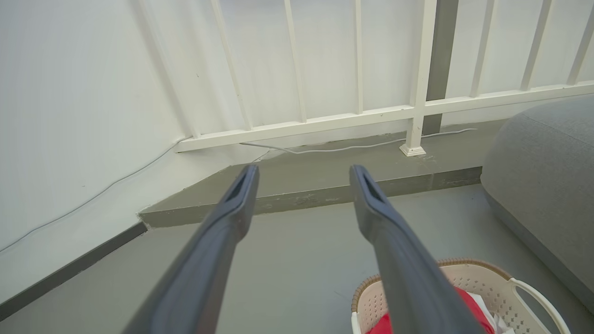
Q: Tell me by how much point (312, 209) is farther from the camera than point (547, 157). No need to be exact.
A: 364 mm
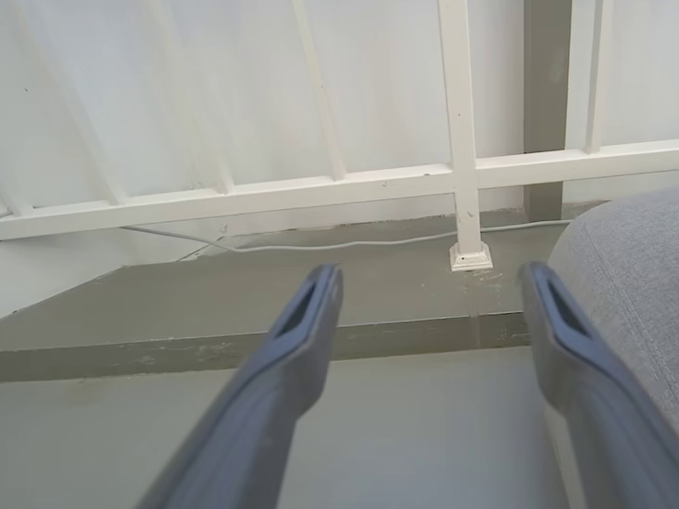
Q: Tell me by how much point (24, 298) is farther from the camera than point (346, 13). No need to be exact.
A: 152 mm
